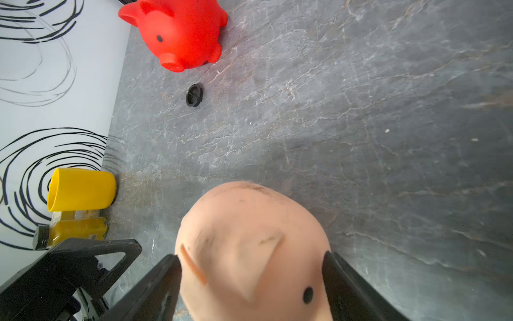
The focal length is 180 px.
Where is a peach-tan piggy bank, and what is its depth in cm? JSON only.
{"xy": [252, 248], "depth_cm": 9.6}
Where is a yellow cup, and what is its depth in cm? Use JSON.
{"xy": [82, 190], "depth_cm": 36.4}
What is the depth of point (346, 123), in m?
0.162
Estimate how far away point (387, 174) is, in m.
0.141
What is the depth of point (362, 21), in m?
0.166
